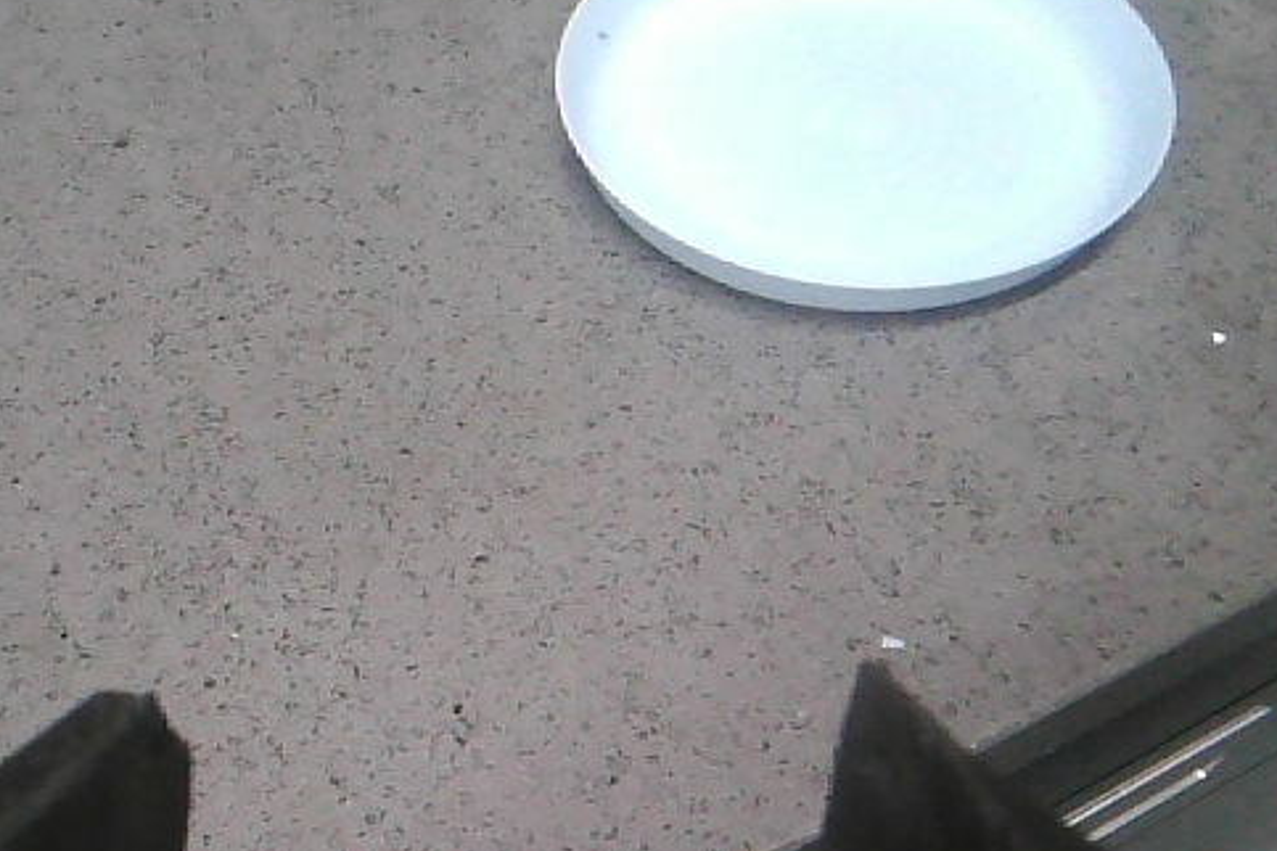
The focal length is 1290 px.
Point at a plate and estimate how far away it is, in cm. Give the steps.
Pixel: (850, 114)
Edges: (561, 114), (1175, 114)
Span in pixels = 1175 − 561 = 614 px
Physical span ≈ 17.9 cm
Depth = focal length × physical span ÷ span in pixels = 1290 × 17.9 ÷ 614 = 37.6 cm
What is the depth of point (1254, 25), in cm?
43.0
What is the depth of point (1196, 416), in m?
0.342
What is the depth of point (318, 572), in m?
0.327
